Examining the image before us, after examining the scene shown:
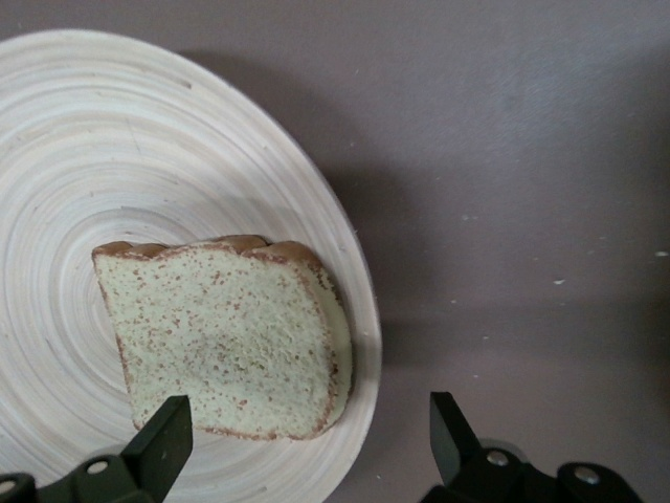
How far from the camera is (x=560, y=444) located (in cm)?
23.2

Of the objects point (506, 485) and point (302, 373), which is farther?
point (302, 373)

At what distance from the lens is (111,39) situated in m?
0.18

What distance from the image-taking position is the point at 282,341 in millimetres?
206

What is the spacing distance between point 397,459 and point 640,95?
0.782ft

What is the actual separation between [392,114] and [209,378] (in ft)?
0.57

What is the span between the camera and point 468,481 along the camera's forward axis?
95 millimetres

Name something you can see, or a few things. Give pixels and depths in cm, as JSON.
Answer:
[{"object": "plate", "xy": [106, 157], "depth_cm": 21.9}, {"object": "toast", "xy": [225, 335], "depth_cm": 21.7}]

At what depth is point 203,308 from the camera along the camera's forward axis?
0.21 meters

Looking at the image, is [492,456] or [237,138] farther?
[237,138]

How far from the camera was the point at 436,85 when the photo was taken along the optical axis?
7.92 inches

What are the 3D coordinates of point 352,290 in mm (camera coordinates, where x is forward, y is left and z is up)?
(194, -7, -18)

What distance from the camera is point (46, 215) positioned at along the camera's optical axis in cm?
24.0

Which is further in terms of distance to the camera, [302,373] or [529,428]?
[529,428]

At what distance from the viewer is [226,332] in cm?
21.6

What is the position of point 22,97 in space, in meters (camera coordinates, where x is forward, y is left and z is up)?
(0.205, 0.161, 0.079)

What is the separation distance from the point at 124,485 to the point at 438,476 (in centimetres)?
21.2

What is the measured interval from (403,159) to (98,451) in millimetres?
274
